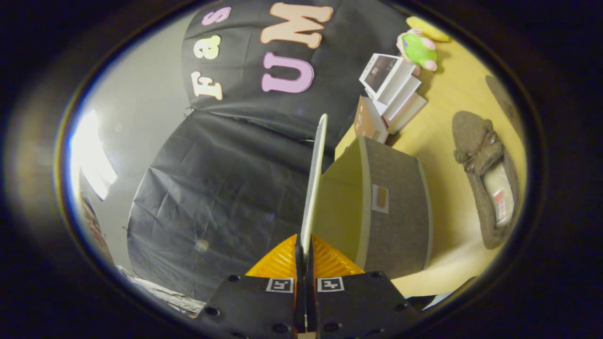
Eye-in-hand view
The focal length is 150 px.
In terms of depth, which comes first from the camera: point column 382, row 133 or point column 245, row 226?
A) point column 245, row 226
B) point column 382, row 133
B)
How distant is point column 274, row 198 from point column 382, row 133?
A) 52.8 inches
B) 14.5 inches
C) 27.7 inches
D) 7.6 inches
C)
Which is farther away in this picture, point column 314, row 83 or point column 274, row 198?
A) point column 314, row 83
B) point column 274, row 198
B)
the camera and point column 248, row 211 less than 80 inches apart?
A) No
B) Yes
B)
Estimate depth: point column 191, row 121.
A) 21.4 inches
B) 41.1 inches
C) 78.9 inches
B)
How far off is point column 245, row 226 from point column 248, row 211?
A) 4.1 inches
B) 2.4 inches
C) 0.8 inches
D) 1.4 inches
A)
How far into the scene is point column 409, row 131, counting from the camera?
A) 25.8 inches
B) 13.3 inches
B)
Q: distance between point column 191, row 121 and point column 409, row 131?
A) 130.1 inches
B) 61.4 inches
B)
